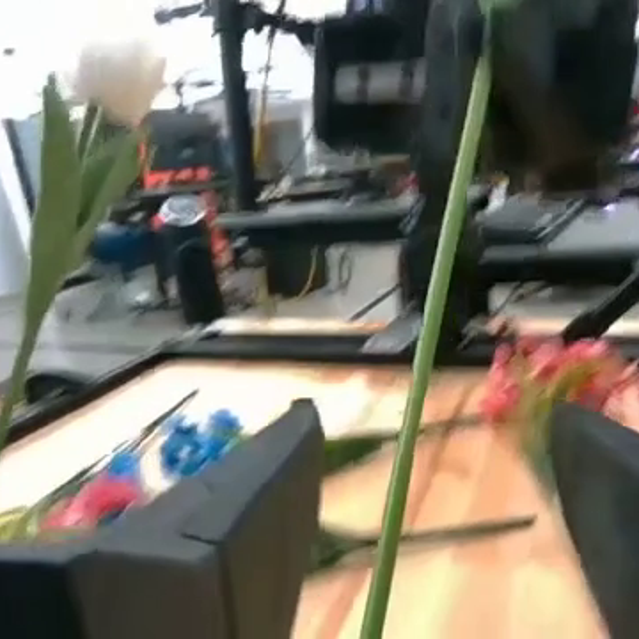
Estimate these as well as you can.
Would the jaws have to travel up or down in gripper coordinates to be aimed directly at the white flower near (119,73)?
In the tool frame, pointing straight at the white flower near (119,73) requires the gripper to move up.
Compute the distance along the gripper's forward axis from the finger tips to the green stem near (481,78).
The gripper's remaining advance to be level with the green stem near (481,78) is 8.1 cm.
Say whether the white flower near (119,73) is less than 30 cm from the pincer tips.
yes
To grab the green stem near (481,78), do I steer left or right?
The lateral correction needed for the green stem near (481,78) is to the right.
